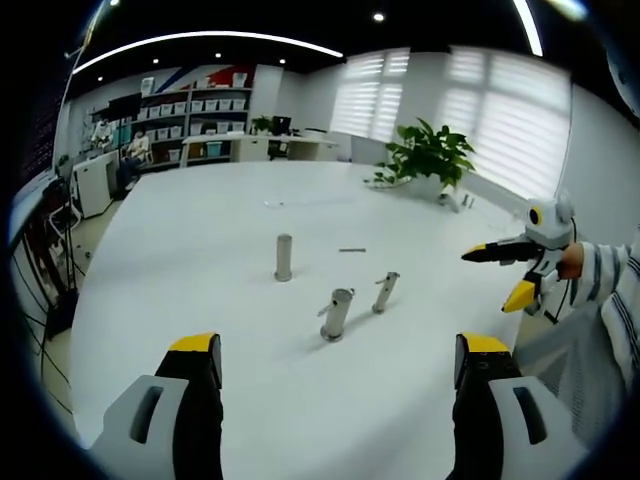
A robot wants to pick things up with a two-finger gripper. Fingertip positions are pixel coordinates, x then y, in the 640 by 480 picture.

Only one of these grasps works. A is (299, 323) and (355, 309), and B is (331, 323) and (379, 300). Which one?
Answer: A

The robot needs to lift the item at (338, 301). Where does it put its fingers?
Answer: [[318, 309], [355, 318]]

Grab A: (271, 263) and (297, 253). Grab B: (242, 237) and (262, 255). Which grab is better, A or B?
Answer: A

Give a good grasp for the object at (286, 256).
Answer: [[268, 256], [298, 258]]

